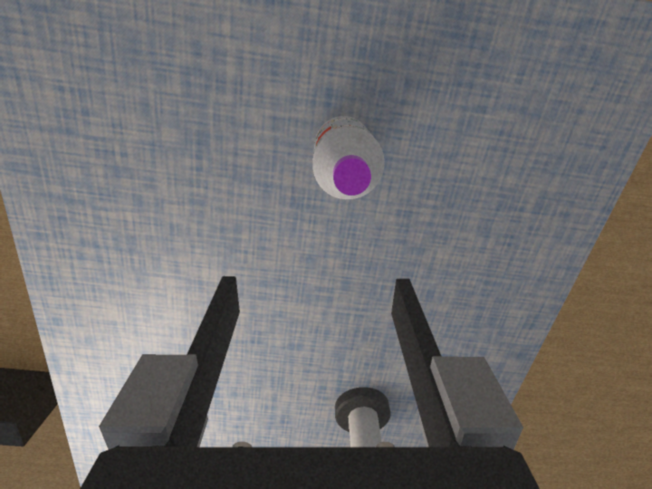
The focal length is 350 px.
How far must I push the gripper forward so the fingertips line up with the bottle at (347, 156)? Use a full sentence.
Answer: Only counting the approach direction, the bottle at (347, 156) is forward of the fingertip plane by 14.4 cm.
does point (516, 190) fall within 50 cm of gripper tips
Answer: yes
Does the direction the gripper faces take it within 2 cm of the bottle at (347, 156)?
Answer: no
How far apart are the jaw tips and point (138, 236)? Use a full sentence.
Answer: The distance from the fingertips to point (138, 236) is 36.5 cm.
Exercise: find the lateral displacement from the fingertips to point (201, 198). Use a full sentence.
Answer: For the fingers to line up with point (201, 198), the hand should shift 14.1 cm left.
